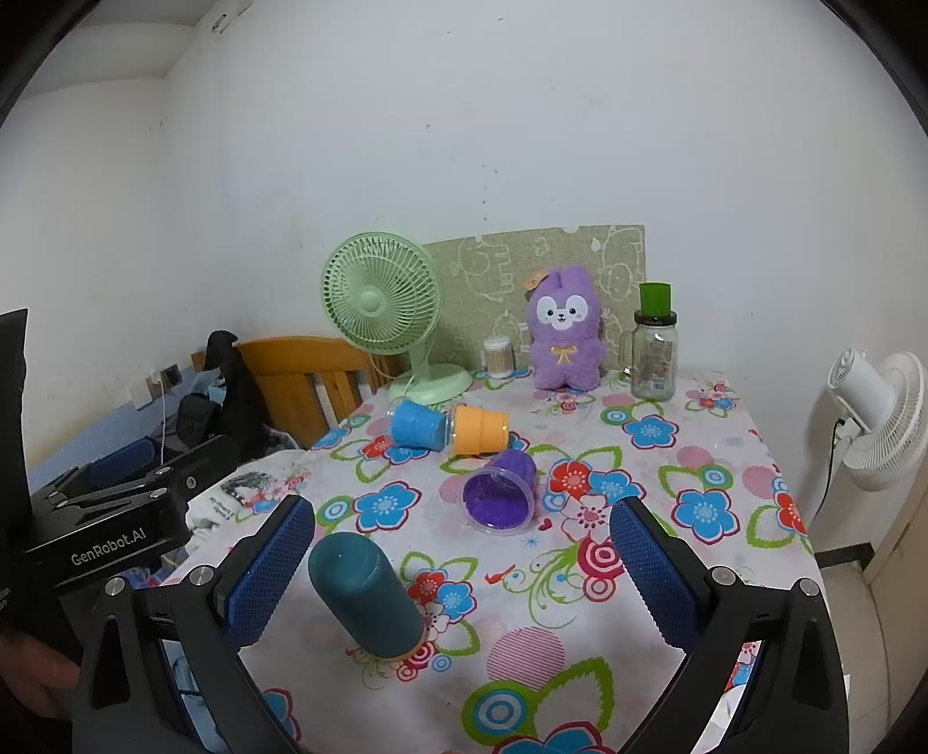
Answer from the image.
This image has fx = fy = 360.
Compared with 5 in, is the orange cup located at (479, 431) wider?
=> No
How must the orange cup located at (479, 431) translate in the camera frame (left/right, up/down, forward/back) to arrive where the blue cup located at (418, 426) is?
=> Left 3.3 in / up 0.1 in / forward 1.7 in
